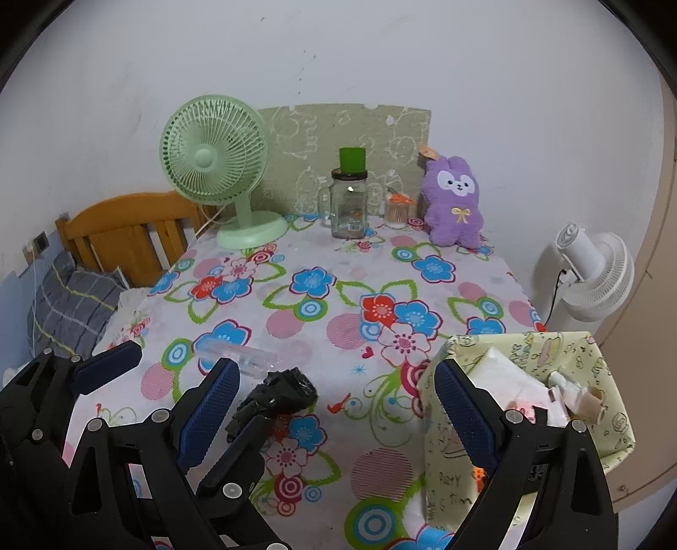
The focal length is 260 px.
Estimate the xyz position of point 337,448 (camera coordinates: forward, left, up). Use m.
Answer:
(0.217, -0.001, -0.151)

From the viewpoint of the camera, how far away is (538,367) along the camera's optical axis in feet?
0.68

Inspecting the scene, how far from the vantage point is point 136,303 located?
1.705 feet

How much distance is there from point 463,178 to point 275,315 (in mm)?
477

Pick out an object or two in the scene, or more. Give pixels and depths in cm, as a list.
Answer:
- yellow box (550, 351): 19.4 cm

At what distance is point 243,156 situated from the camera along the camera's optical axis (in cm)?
37.2

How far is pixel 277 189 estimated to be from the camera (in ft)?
2.03

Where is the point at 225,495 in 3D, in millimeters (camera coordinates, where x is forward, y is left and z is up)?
(62, 38, -70)

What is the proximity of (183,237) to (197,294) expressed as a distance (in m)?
0.42

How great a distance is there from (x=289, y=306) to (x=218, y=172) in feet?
0.85

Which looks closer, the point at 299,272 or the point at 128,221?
the point at 299,272

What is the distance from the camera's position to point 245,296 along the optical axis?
39.7cm

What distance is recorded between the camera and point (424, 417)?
237 millimetres

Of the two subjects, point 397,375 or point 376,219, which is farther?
point 376,219

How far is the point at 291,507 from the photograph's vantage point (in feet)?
0.55

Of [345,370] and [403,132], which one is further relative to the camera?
[403,132]

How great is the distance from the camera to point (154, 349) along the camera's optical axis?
305 mm

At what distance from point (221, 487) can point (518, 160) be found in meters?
0.78
